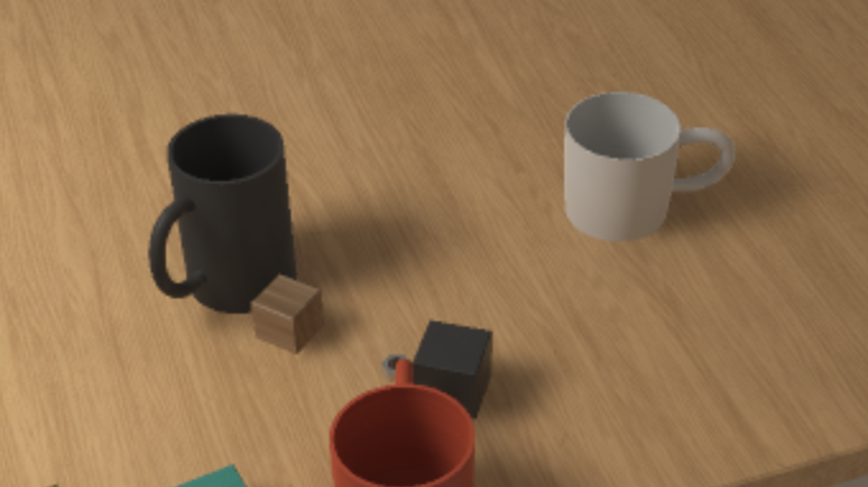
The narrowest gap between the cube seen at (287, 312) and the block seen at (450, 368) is 8 cm.
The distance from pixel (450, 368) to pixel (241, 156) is 21 cm.
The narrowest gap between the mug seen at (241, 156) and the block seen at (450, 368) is 11 cm.
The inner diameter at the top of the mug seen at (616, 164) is 7 cm.
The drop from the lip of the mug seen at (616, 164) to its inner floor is 6 cm.
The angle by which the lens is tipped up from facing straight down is 50°.
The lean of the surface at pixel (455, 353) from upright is 90°.
